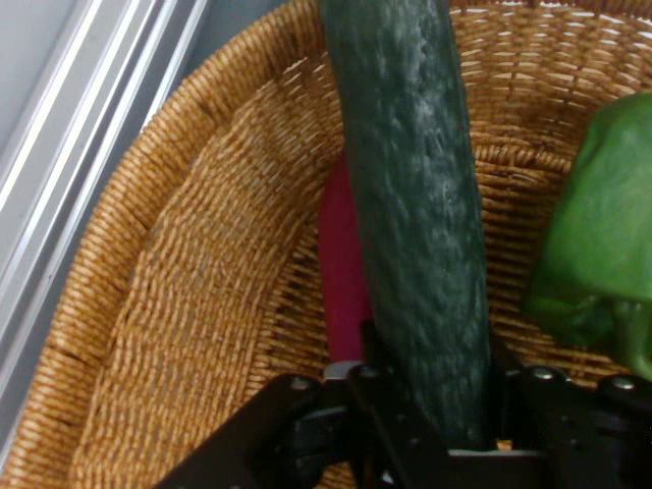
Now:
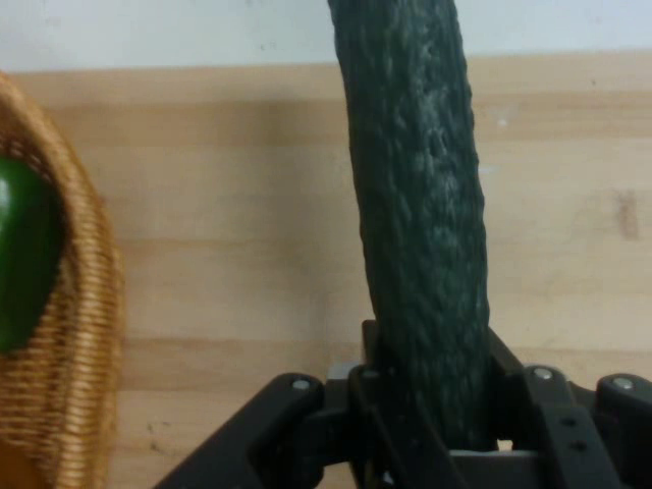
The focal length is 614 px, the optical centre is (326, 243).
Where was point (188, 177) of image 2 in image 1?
out of view
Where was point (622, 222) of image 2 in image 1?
out of view
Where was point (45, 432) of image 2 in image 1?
out of view
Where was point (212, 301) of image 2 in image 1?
out of view
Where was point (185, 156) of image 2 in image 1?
out of view
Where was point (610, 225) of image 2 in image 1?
out of view
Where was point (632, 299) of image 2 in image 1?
out of view
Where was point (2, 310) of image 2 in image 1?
out of view
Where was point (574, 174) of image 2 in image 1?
out of view
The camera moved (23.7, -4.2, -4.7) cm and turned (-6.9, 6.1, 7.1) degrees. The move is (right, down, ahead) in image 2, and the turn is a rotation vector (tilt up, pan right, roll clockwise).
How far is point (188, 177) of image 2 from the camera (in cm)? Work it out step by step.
Match in image 1: out of view, so can't triangulate
Depth by eye: about 27.3 cm
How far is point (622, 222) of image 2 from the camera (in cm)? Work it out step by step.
Match in image 1: out of view, so can't triangulate
Depth by eye: about 24.4 cm
